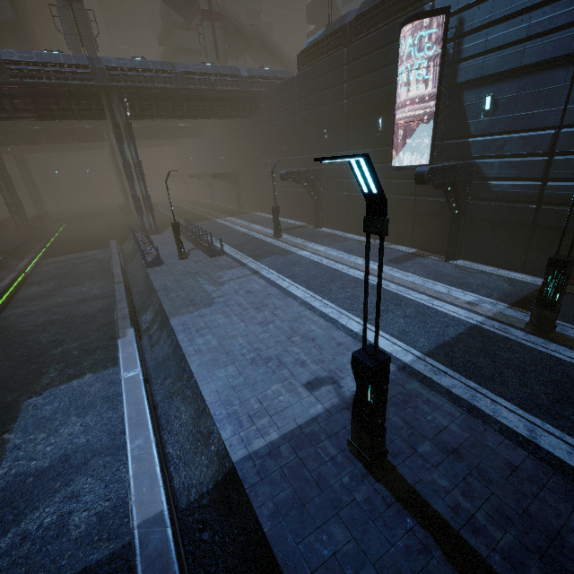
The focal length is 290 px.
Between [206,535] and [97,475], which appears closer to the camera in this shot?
[206,535]

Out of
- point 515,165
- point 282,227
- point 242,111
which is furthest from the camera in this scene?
point 242,111

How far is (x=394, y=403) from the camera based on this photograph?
23.2 feet

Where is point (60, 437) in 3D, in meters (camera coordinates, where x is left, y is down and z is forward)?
(6.51, 4.32, 8.25)

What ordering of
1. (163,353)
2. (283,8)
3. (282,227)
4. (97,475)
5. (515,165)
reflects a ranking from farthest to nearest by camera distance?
(283,8) → (282,227) → (515,165) → (163,353) → (97,475)

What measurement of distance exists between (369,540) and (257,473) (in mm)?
2250

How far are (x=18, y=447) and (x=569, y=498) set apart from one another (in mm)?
12791

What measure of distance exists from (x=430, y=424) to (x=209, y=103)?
3045cm

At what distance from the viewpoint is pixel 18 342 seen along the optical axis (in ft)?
44.0

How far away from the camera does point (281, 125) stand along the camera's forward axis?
26625mm

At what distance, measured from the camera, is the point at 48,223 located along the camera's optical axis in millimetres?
43688

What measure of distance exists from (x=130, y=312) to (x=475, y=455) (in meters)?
13.9

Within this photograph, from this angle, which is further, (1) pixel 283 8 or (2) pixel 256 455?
(1) pixel 283 8

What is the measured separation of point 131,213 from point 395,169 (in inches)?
1612

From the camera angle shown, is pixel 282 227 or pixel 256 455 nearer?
pixel 256 455

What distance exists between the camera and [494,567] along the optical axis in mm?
4188

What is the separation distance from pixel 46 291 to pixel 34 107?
46.0ft

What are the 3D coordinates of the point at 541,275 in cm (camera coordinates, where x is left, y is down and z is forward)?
(-1135, -50, 1281)

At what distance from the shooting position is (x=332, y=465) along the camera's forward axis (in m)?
5.77

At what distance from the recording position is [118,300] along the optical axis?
1505 cm

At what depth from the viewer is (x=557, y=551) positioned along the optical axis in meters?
4.30

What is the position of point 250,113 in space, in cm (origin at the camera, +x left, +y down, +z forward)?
(369, -1764, 2917)

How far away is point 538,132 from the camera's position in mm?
11484
